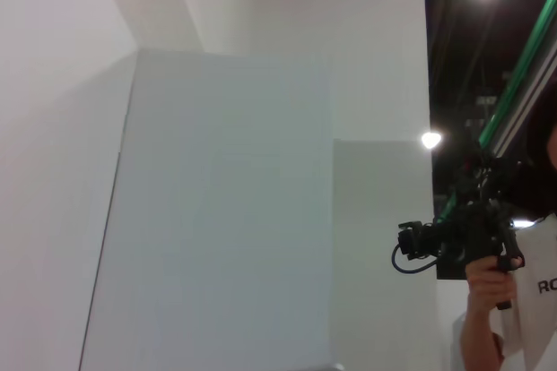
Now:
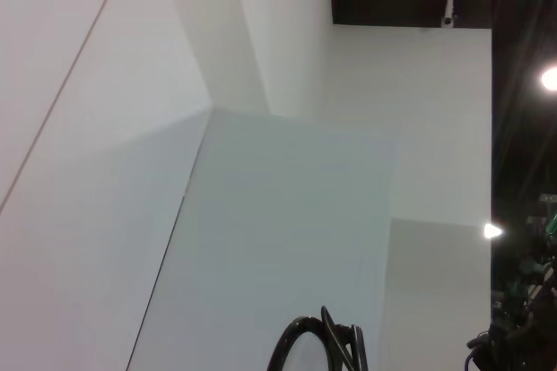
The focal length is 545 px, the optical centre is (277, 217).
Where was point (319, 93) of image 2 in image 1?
[251, 14]
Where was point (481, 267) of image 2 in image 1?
[423, 180]
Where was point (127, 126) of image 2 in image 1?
[48, 86]
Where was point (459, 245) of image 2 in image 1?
[402, 161]
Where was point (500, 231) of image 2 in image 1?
[440, 138]
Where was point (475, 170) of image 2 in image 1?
[413, 84]
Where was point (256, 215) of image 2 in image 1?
[199, 162]
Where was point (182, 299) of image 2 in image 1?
[133, 255]
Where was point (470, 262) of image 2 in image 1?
[413, 176]
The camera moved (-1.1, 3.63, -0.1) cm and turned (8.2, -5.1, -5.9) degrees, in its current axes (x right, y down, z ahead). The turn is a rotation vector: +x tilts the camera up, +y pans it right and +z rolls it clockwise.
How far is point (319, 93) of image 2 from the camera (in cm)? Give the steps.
Match in image 1: (251, 14)
Lens distortion: small
Without the rotation = (251, 14) rotated by (-8.2, 5.1, 5.9) degrees = (316, 100)
Parallax in y = 100 − 93 = 7 px, too small to triangulate
Depth ≈ 247.5 cm
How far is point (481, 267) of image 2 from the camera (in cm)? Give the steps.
Match in image 1: (423, 180)
Lens distortion: small
Without the rotation = (423, 180) rotated by (-8.2, 5.1, 5.9) degrees = (476, 276)
Parallax in y = 276 − 267 = 9 px, too small to triangulate
Depth ≈ 192.6 cm
